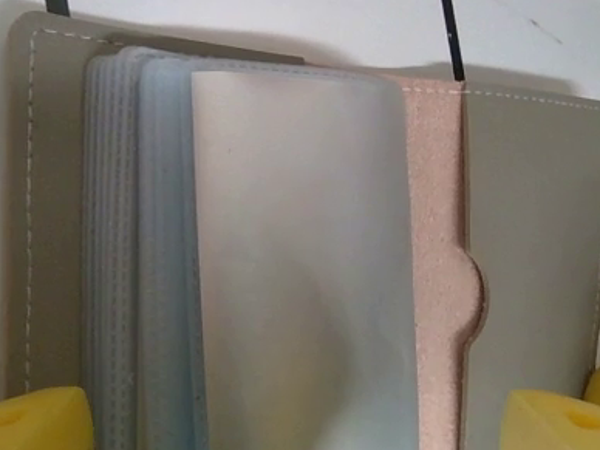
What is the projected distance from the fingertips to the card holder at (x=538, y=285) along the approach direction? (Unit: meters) 0.065 m.
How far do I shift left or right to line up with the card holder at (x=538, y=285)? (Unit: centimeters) 6.4 cm right.
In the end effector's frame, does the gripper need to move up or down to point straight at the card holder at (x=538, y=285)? Down.
